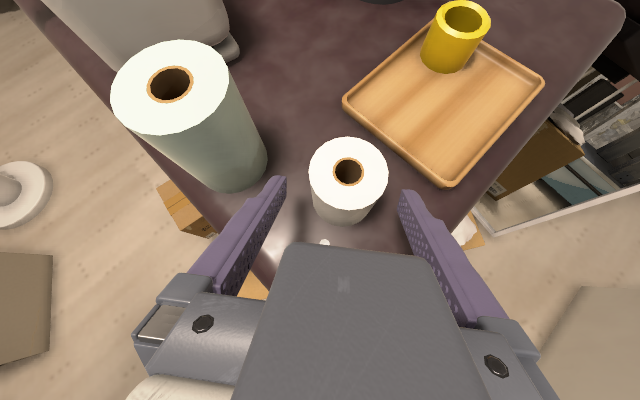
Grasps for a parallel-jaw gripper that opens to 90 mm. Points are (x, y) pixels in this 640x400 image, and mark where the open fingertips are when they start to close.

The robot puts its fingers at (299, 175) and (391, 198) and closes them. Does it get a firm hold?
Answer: Yes

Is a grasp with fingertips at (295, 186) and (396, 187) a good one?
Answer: Yes

